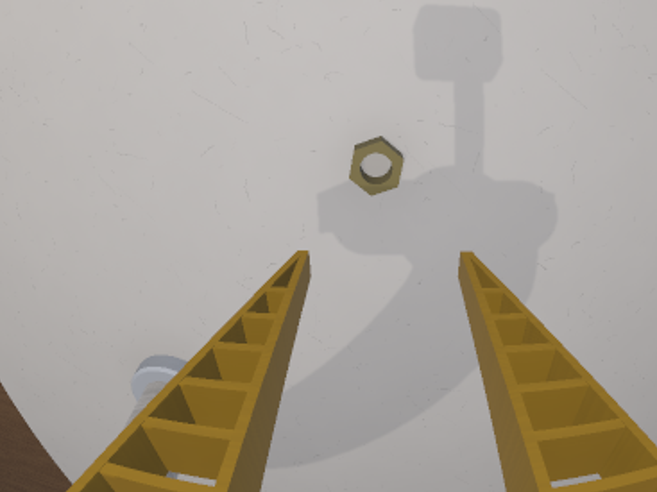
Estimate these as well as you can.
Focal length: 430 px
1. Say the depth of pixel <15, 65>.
Approximately 26.9 centimeters
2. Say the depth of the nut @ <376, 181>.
Approximately 27.5 centimeters
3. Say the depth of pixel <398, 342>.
Approximately 34.5 centimeters
